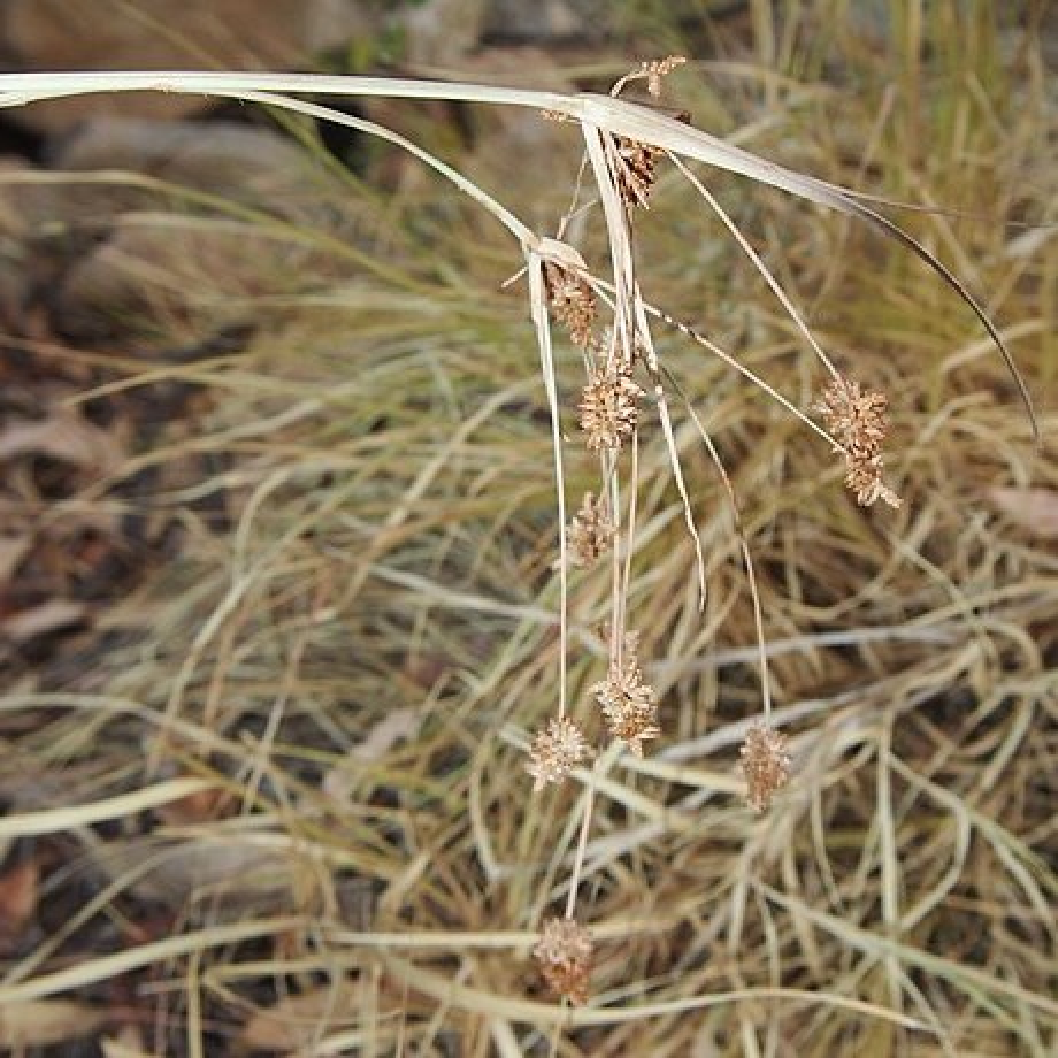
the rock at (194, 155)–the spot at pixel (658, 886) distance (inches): 25.6
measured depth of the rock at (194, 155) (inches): 59.3
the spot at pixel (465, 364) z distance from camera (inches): 44.1
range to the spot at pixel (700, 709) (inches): 40.2
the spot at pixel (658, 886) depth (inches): 38.8
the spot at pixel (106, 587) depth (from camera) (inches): 49.5
